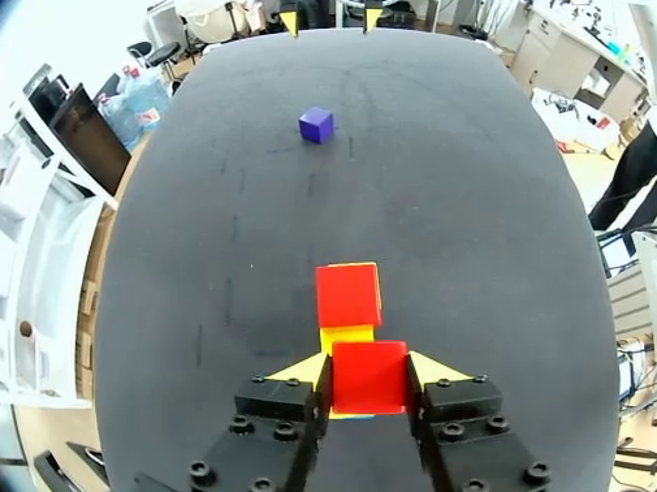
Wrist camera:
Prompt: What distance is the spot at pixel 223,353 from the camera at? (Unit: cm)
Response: About 23.6 cm

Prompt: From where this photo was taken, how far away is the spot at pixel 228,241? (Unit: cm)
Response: About 28.3 cm

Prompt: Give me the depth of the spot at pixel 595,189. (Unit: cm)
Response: About 114.1 cm

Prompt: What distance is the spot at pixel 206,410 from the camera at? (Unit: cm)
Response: About 21.3 cm

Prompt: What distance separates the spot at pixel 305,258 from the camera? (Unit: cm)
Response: About 26.8 cm

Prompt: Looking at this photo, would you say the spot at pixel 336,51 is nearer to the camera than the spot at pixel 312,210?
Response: No

